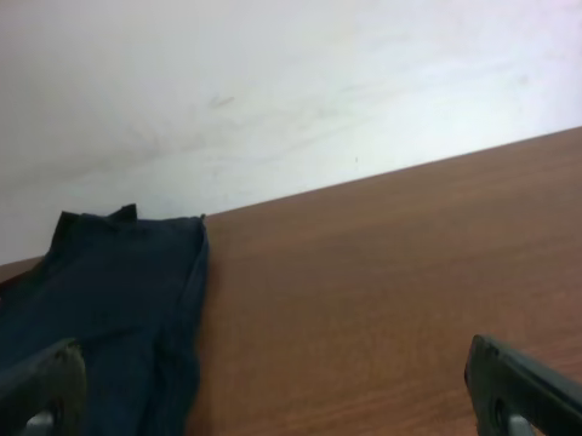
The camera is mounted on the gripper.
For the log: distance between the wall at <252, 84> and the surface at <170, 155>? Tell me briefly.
165 millimeters or so.
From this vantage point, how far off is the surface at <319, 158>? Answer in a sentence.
It's about 622 millimeters away.
